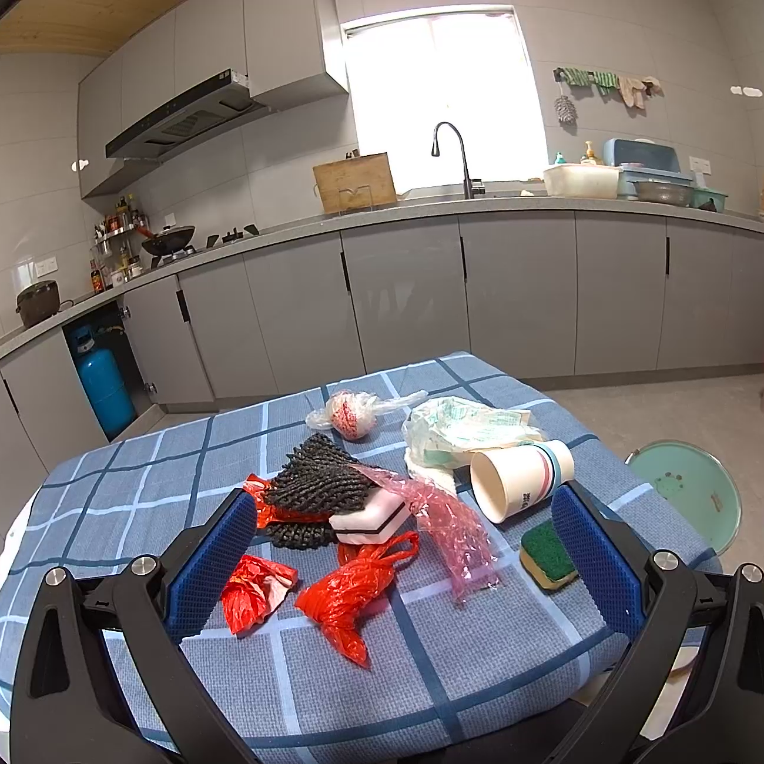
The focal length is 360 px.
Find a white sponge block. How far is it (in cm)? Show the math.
Pixel: (369, 519)
Edges: (363, 507), (386, 542)
Span in the image = √((386 − 363)² + (542 − 507)²) = 42 px
Real span ≈ 3.4 cm
Depth = focal length × real span / span in the image = 360 × 3.4 / 42 = 29.1 cm
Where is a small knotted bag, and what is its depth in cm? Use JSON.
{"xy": [349, 411], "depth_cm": 44.6}
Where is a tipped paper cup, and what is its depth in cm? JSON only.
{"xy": [516, 479], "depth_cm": 29.2}
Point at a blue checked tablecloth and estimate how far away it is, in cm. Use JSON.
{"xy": [129, 505], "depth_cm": 38.1}
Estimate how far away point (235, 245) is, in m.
1.262
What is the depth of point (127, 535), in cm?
33.0
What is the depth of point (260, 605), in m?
0.242
